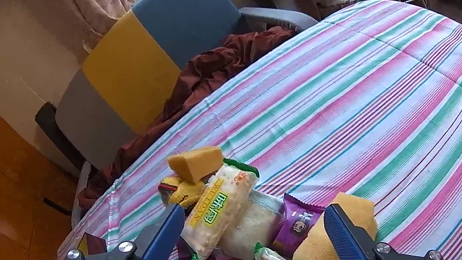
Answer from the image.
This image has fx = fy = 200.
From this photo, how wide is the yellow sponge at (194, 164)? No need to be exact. 4cm
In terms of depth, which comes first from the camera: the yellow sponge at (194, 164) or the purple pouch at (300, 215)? the purple pouch
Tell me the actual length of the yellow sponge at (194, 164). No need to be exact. 7cm
